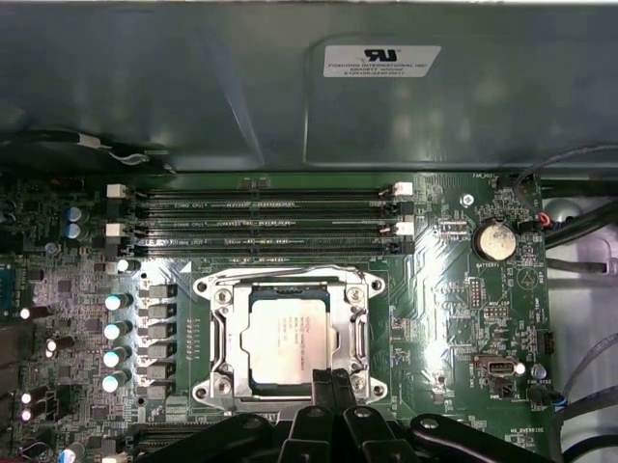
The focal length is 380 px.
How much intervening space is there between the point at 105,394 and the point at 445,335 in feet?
0.605

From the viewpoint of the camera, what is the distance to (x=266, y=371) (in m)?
0.195

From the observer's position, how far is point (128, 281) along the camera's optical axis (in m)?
0.206

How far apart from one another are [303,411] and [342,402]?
0.020 meters

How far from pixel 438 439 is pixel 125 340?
0.168 metres

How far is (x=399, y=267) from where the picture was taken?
0.210 m

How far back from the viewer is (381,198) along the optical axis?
0.680ft

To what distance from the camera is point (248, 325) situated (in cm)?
19.8

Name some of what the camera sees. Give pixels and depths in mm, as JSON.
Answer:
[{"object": "cpu cover", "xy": [224, 337], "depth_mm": 199}, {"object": "coin battery", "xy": [494, 240], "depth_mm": 206}, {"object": "case wall", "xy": [193, 86], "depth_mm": 120}]

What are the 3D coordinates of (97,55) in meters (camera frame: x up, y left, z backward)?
(0.049, 0.058, -0.103)

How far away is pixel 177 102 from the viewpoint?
5.22 inches

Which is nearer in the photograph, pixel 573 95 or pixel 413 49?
pixel 413 49

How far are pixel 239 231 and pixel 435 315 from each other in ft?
0.381

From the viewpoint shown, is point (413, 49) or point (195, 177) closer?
point (413, 49)

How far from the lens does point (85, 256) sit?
0.677 ft

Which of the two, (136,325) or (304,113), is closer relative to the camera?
(304,113)

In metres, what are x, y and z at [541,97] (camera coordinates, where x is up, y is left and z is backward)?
(0.047, -0.078, -0.127)

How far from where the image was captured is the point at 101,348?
0.202 meters
